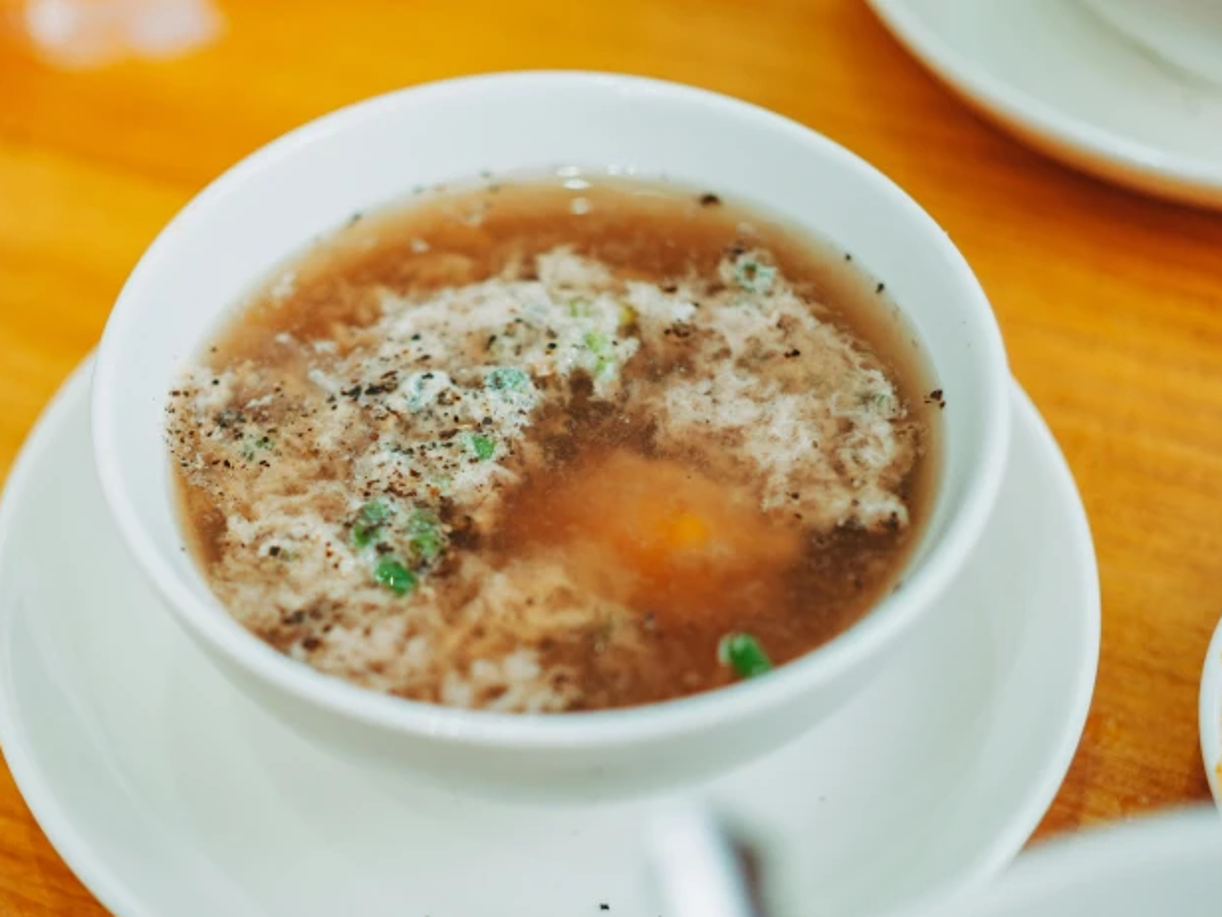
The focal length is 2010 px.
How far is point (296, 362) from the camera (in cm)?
28.8
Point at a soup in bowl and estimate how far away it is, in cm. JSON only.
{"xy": [554, 431], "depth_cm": 27.7}
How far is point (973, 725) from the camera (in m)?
0.254
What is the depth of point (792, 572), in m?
0.256
